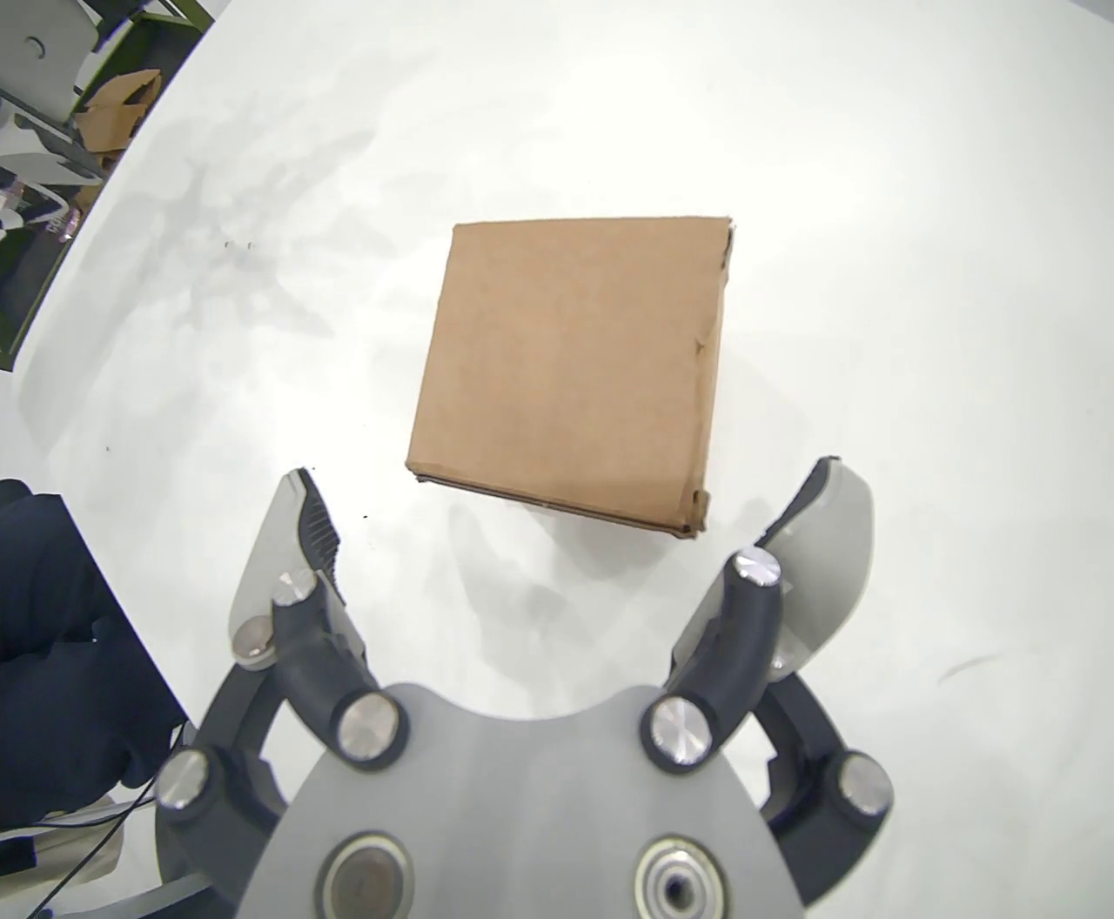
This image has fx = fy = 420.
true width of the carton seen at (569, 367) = 8.4 cm.
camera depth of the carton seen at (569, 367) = 11.5 cm.
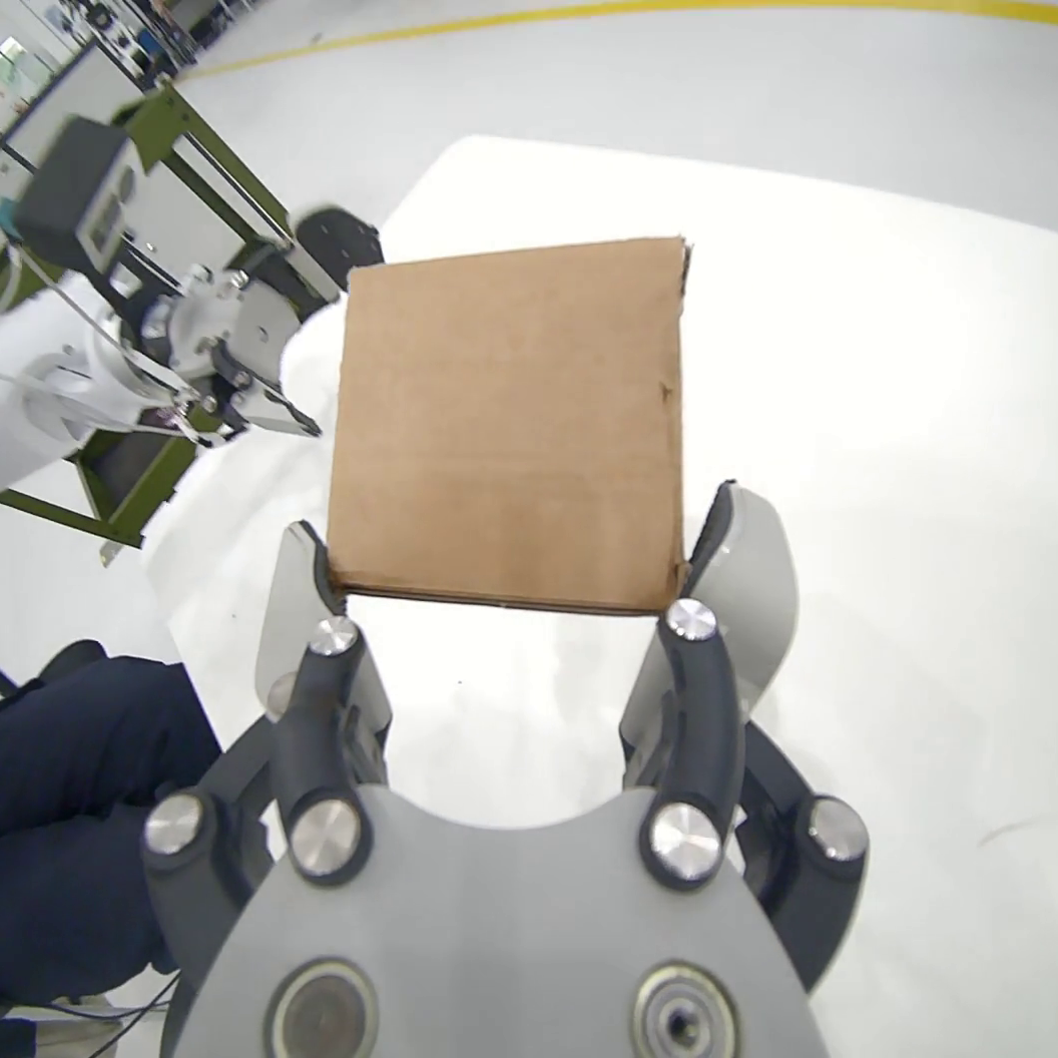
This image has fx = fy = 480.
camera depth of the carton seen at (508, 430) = 10.3 cm.
